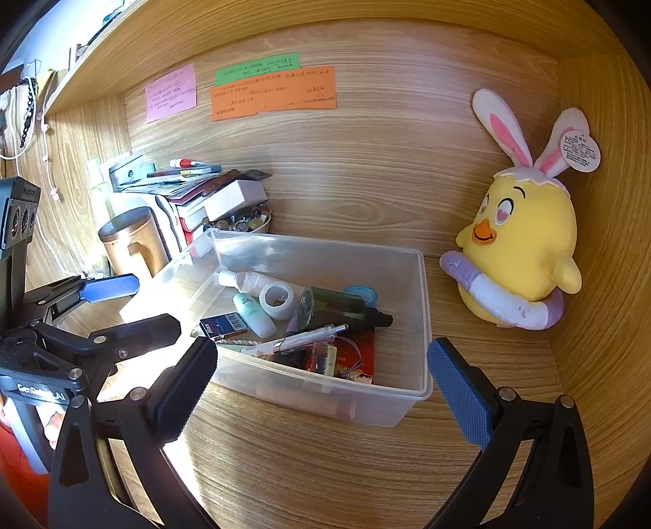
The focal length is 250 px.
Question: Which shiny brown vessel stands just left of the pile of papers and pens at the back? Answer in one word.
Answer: cup

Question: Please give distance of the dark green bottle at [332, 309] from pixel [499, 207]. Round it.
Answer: about 20 cm

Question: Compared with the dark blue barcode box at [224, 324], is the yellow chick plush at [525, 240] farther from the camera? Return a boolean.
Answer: false

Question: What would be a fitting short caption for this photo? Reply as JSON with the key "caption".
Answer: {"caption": "A clear plastic bin of small items on a shelf beside a yellow plush toy with bunny ears"}

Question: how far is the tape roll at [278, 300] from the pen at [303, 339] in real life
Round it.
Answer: about 8 cm

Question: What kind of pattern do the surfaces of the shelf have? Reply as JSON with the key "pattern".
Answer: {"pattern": "wood grain"}

